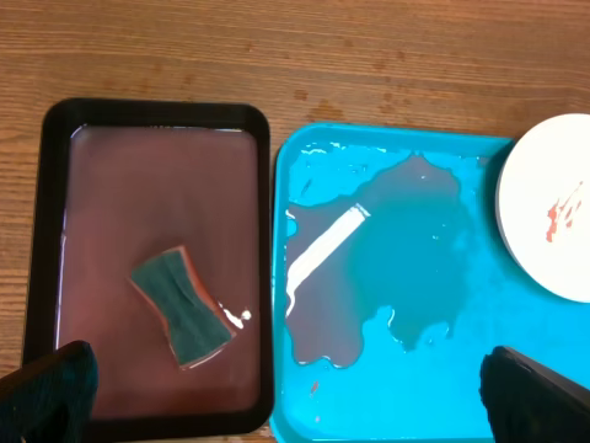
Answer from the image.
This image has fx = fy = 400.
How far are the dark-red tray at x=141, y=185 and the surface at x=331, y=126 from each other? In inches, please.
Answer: Around 7.3 in
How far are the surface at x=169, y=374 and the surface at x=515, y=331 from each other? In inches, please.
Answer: Around 12.8 in
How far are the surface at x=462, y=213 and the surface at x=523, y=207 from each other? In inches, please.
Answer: Around 2.4 in
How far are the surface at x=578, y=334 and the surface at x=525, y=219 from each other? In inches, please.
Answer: Around 4.9 in
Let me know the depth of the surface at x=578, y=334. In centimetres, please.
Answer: Around 39.7 cm
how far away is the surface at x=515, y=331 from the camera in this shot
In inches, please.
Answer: Around 15.3 in
